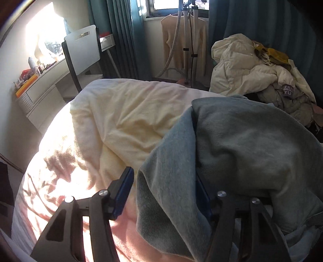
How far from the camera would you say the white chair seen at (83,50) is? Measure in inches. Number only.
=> 22.9
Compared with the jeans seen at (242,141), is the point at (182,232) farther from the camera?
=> No.
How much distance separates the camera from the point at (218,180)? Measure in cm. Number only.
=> 12.3
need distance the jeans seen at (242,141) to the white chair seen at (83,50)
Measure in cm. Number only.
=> 101.1
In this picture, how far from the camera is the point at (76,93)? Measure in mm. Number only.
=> 814
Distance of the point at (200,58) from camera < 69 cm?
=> No.
